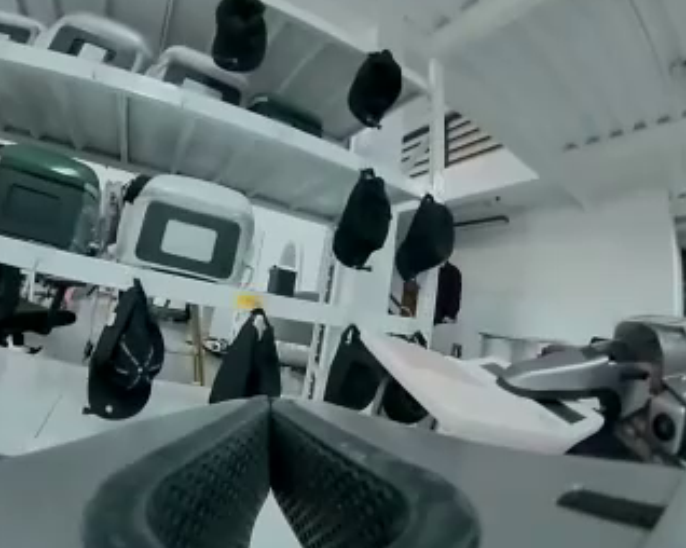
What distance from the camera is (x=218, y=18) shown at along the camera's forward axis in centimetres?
61.1

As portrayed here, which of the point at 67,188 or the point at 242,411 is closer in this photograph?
the point at 242,411

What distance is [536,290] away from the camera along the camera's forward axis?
4.008 meters

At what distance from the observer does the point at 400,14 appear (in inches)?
68.39

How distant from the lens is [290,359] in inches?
67.94

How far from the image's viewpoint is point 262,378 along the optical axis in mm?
647

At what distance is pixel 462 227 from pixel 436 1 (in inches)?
143.31

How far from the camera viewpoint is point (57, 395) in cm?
63.6

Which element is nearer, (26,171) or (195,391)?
(26,171)

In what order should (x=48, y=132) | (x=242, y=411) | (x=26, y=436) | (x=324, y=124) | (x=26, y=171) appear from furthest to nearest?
(x=324, y=124) > (x=48, y=132) > (x=26, y=171) > (x=26, y=436) > (x=242, y=411)

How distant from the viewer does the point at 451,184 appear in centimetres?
435.5

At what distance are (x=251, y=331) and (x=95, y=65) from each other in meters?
0.681

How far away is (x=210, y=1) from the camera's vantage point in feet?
2.321

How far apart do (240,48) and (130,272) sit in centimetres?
59.2

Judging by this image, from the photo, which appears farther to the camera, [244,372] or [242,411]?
[244,372]

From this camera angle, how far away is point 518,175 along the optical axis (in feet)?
12.063

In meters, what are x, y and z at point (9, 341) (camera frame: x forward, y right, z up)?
(0.938, -1.401, -0.340)

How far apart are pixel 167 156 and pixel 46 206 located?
498mm

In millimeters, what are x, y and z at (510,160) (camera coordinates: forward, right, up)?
(3767, 2059, 1309)

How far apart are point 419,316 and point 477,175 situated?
3695mm

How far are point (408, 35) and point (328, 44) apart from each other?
1.337 meters

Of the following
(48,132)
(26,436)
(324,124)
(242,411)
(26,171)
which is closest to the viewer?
(242,411)

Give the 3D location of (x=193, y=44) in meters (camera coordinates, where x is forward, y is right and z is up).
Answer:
(0.885, -0.484, 0.804)
